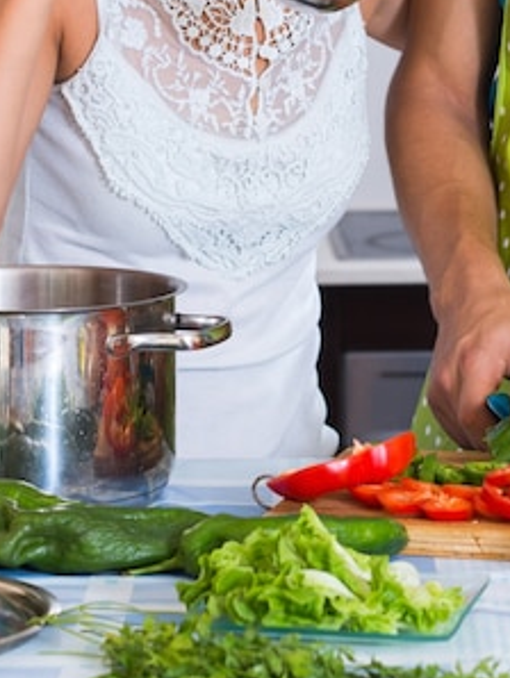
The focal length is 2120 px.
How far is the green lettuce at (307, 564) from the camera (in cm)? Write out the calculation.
Edge pixels: (180, 591), (467, 604)
Real size ≈ 14.4 cm
Size in pixels = √((467 - 180)² + (604 - 591)²) = 287 px
Distance from the camera = focal length · real size / size in pixels = 2120 · 14.4 / 287 = 106.4 cm
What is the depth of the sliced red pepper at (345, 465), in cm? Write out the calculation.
Edge pixels: (255, 495), (416, 449)
Real size ≈ 10.4 cm
Size in pixels = √((416 - 255)² + (495 - 449)²) = 167 px
Distance from the camera = focal length · real size / size in pixels = 2120 · 10.4 / 167 = 132.0 cm
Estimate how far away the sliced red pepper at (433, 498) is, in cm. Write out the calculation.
Edge pixels: (379, 495), (475, 507)
Real size ≈ 5.8 cm
Size in pixels = √((475 - 379)² + (507 - 495)²) = 97 px
Distance from the camera = focal length · real size / size in pixels = 2120 · 5.8 / 97 = 126.8 cm
